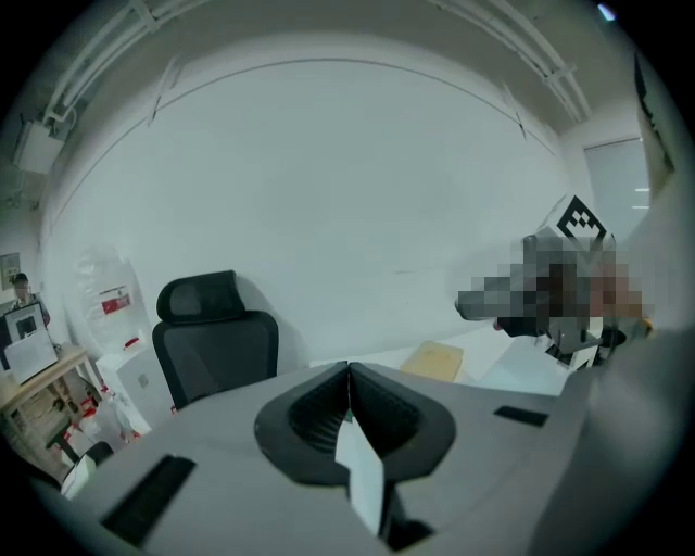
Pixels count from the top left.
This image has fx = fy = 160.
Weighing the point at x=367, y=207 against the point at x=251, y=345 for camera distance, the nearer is the point at x=251, y=345.
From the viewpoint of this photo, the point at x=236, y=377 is 18.5 inches away.
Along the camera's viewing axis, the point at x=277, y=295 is 23.5 inches out.
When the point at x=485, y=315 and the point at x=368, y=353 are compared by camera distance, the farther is the point at x=368, y=353.
